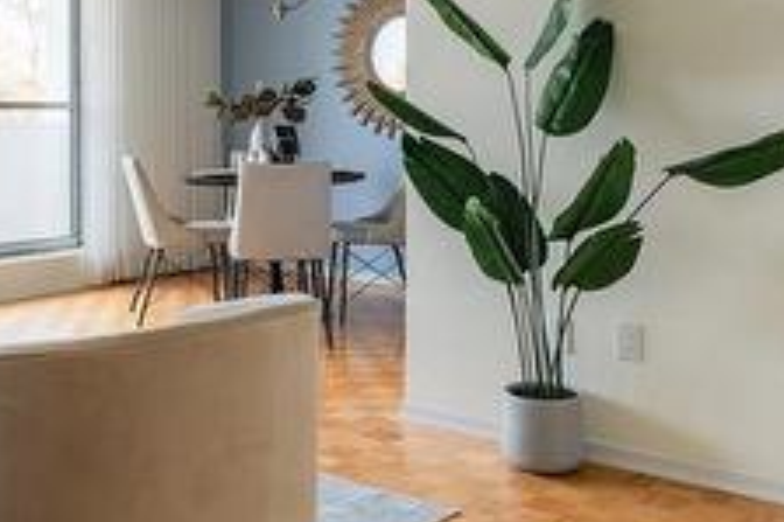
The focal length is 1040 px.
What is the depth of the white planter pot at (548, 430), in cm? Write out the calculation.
Edge pixels: (543, 396), (543, 475)
Real size ≈ 24.2 cm
Apparent size = 475 - 396 = 79 px
Distance from the camera = focal length × real size / apparent size = 1040 × 24.2 / 79 = 318.6 cm
